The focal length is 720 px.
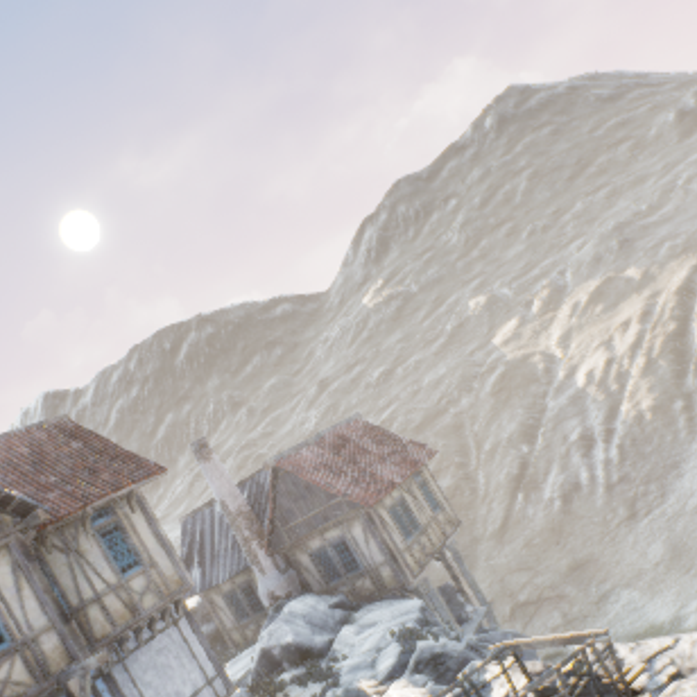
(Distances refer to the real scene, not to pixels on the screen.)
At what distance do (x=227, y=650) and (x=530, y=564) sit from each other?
866 inches

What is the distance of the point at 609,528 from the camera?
140ft

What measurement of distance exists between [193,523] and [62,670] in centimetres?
1739

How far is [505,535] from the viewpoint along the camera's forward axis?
4767cm

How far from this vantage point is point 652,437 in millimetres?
46361

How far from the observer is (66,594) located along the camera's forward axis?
1500cm

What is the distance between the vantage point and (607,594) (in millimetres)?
38126

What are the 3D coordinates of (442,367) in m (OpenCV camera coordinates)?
(9.46, 2.58, 77.66)

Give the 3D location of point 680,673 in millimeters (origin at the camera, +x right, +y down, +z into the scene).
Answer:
(4362, 4336, 9542)

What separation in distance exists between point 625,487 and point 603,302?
25.8 meters

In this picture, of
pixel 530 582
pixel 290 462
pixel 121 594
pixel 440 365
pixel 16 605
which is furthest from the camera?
pixel 440 365

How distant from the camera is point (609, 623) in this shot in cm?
3563

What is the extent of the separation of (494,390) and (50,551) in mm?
52996

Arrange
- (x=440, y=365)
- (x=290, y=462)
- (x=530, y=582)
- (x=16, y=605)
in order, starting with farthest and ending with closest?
1. (x=440, y=365)
2. (x=530, y=582)
3. (x=290, y=462)
4. (x=16, y=605)

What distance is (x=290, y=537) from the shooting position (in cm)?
2527

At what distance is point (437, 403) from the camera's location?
70065 millimetres

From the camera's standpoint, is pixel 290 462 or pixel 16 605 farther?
pixel 290 462

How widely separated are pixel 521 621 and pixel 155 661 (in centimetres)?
2798

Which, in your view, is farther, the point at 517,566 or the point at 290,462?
the point at 517,566

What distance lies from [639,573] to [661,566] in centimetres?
123

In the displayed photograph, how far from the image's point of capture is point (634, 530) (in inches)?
1624

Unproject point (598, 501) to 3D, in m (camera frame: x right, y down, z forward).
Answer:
(15.01, 9.58, 45.02)

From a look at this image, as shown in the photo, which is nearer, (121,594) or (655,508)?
(121,594)
